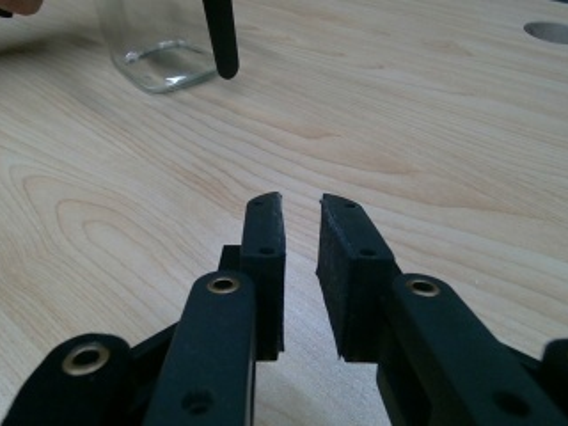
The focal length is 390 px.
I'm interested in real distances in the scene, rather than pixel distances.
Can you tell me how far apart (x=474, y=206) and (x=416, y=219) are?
31 millimetres

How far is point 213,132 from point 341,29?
0.593 feet

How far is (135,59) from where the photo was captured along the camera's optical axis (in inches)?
11.25

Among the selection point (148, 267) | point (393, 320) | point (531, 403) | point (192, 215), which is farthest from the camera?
point (192, 215)

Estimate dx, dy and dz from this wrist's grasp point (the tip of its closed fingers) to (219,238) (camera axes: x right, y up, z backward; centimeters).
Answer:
(-3.3, -0.5, -5.5)

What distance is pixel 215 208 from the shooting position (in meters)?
0.181

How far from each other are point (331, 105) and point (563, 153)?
13.3 cm

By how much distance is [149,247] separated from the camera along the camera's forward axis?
16.4 centimetres

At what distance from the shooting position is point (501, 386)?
50 millimetres

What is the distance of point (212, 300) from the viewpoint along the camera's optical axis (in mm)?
67

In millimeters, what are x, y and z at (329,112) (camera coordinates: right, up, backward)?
(28, 62, -240)

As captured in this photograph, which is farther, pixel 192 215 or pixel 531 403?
pixel 192 215

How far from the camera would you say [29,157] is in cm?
20.5

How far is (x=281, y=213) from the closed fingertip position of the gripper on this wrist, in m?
0.018

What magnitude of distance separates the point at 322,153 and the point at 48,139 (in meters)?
0.157

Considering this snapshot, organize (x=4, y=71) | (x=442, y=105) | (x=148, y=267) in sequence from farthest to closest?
1. (x=4, y=71)
2. (x=442, y=105)
3. (x=148, y=267)

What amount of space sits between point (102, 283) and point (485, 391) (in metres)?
0.141

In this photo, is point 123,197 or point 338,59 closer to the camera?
point 123,197

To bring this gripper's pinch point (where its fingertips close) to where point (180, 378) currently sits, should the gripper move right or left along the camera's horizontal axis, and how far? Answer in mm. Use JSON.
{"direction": "left", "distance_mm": 18}

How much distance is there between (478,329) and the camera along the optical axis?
61mm

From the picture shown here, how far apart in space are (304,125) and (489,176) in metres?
0.103

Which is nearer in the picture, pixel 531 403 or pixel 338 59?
pixel 531 403

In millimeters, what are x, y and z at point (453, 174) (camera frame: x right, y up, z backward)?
(88, 20, -203)

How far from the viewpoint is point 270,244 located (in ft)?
0.262

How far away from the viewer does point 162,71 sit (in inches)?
10.75

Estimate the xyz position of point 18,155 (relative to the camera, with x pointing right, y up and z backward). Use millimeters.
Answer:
(-146, 32, -205)

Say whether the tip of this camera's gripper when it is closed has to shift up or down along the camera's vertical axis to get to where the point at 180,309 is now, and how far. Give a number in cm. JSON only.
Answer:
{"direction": "down", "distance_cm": 3.0}
